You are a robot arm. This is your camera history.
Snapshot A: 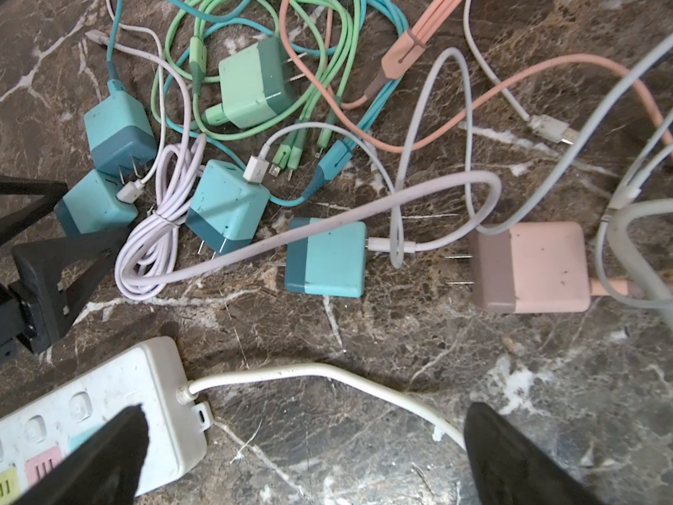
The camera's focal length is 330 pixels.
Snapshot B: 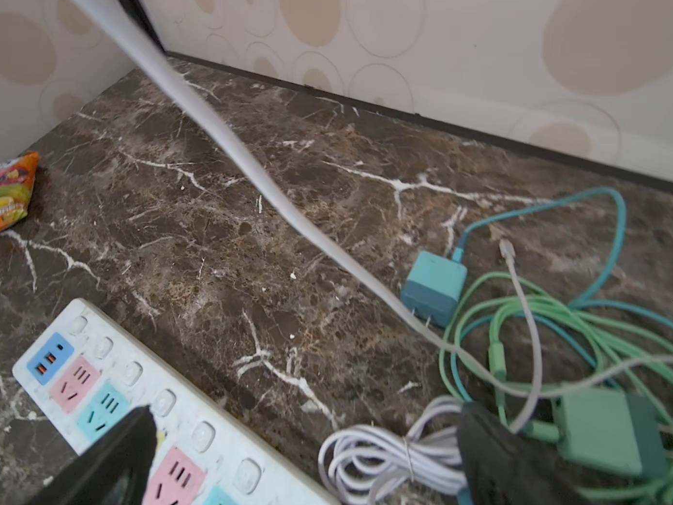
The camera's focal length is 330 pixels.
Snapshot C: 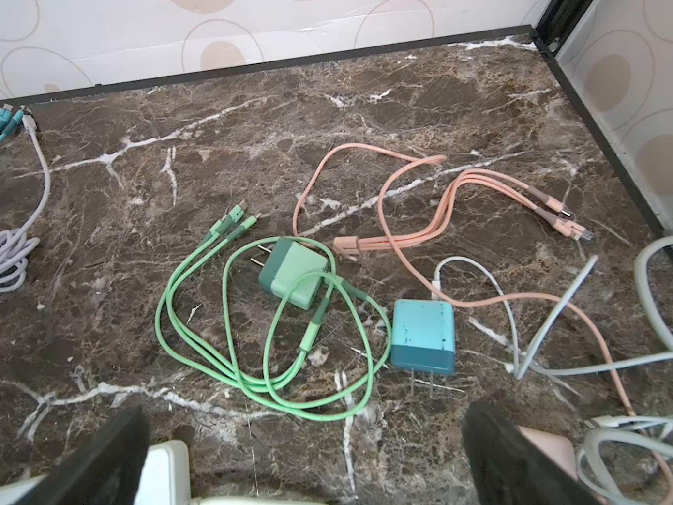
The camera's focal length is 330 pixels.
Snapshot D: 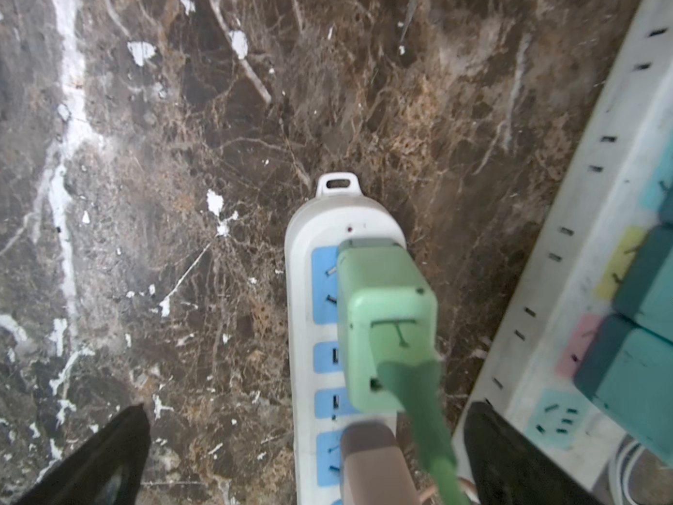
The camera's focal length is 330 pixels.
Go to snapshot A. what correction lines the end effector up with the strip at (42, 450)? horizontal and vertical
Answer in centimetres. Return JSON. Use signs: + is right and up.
{"right_cm": -17.4, "up_cm": -13.0}

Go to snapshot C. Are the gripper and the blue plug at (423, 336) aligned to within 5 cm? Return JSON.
{"estimate": false}

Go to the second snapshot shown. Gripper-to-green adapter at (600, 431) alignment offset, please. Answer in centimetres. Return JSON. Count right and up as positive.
{"right_cm": 17.8, "up_cm": -9.8}

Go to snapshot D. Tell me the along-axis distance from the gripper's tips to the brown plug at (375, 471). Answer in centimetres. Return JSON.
{"estimate_cm": 1.9}

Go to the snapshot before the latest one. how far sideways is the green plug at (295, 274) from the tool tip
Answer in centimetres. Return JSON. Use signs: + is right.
{"right_cm": -0.6}

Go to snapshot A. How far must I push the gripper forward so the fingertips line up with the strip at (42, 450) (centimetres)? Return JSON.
{"estimate_cm": 7.3}

